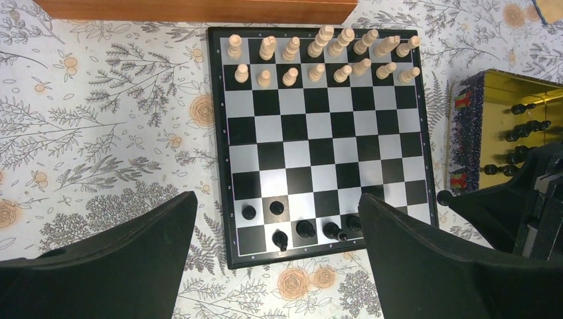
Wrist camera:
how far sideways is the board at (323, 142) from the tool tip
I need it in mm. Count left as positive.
-52
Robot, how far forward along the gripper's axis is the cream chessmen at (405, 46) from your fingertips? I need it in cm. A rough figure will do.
27
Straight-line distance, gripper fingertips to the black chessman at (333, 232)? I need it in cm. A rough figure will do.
21
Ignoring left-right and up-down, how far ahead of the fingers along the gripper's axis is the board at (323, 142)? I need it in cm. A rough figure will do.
16
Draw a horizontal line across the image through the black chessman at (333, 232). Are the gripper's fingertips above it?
yes
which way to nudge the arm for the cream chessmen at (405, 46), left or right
right
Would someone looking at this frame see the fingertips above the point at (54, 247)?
yes
